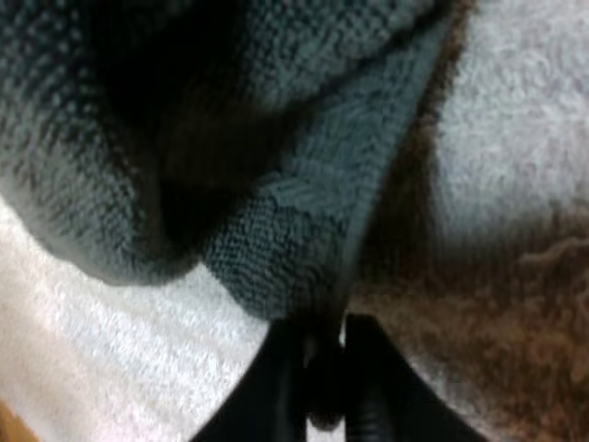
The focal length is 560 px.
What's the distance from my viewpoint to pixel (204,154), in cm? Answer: 13.1 centimetres
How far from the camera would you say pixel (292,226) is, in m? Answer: 0.127 metres
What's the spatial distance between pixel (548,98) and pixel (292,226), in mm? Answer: 58 millimetres
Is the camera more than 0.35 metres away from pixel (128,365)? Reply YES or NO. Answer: NO
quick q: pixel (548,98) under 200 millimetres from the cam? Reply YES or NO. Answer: YES
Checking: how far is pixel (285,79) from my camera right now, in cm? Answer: 11.2 centimetres
